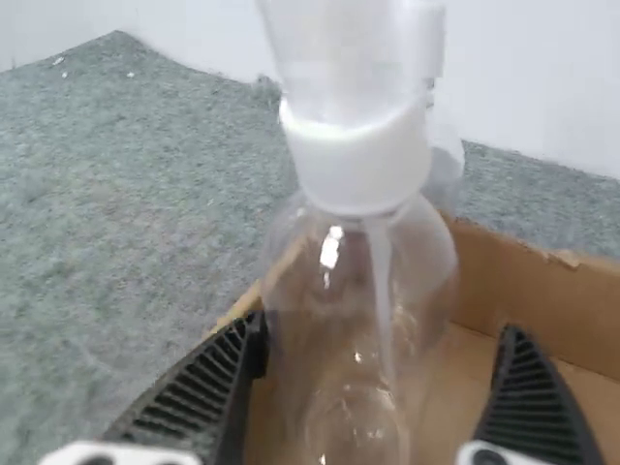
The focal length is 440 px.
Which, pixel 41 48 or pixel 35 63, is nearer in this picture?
pixel 35 63

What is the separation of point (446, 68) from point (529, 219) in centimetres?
11.9

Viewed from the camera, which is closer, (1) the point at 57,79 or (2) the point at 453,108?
(2) the point at 453,108

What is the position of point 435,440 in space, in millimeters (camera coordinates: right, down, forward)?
(39, 70, 148)

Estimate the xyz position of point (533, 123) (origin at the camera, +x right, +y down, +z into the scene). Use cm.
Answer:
(13.5, -6.9, 27.6)

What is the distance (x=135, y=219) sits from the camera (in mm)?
250

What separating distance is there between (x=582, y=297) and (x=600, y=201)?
0.13m

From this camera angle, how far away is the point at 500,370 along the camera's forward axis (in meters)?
0.10

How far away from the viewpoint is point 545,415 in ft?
0.27

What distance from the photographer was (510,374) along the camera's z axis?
0.315 ft

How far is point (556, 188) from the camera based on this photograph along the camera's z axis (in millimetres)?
259

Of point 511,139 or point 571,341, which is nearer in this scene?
point 571,341

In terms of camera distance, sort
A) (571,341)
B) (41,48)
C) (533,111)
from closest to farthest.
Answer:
(571,341)
(533,111)
(41,48)

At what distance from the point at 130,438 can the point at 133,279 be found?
5.78 inches

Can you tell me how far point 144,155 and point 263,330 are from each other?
22.7cm

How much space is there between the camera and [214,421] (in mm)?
84

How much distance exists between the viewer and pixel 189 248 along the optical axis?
0.749ft

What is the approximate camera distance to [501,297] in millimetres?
163

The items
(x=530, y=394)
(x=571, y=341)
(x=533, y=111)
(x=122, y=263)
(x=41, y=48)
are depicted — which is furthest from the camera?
(x=41, y=48)

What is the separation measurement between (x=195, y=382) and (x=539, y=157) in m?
0.27

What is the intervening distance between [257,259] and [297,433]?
0.308 feet

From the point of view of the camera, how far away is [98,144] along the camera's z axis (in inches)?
12.67

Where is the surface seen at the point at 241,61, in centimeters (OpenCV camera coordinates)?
(-7.1, -15.7, 39.9)
